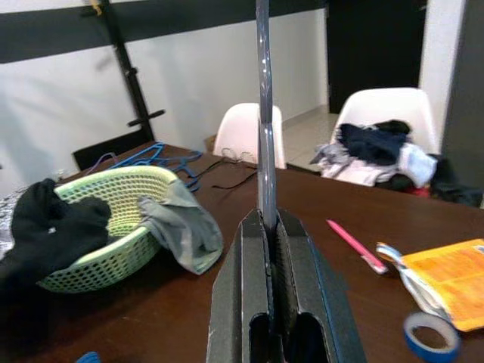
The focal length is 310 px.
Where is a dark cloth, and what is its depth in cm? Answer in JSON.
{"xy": [375, 147], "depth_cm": 88.1}
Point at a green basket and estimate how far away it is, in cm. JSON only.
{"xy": [108, 265], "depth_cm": 43.4}
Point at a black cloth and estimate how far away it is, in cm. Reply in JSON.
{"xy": [54, 232], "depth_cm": 40.7}
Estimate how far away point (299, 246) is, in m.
0.081
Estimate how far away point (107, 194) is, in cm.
65.5
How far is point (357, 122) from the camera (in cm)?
107.8
